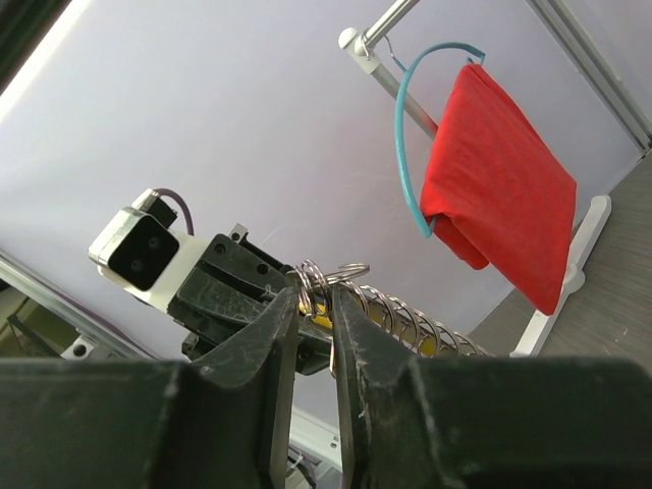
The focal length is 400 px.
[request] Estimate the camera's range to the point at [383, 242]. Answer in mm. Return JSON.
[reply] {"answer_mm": 818}
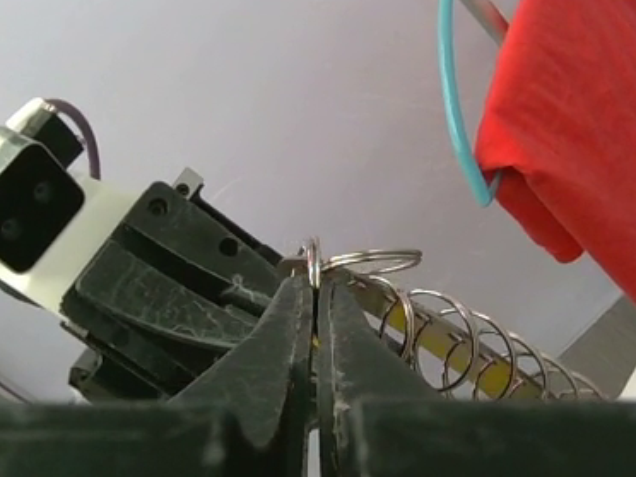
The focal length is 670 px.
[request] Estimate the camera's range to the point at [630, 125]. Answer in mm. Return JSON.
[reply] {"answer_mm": 559}
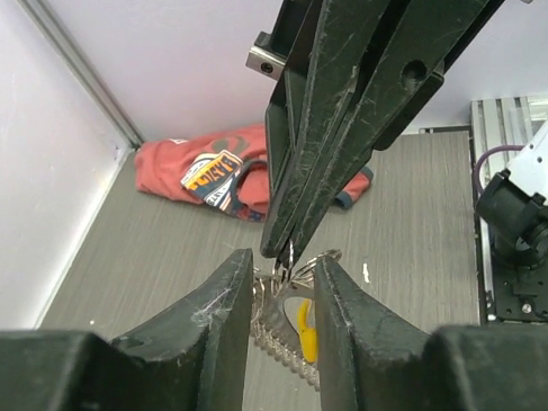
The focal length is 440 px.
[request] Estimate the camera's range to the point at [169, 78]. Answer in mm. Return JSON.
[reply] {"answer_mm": 869}
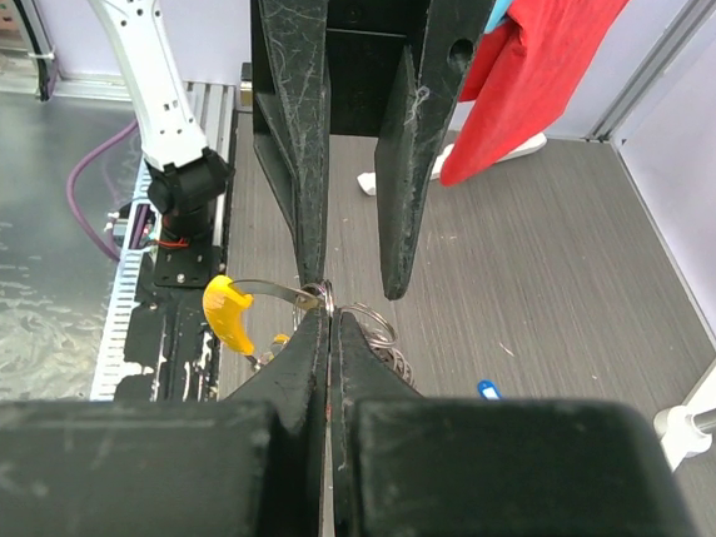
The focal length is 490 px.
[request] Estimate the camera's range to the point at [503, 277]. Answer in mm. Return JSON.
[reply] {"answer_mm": 731}
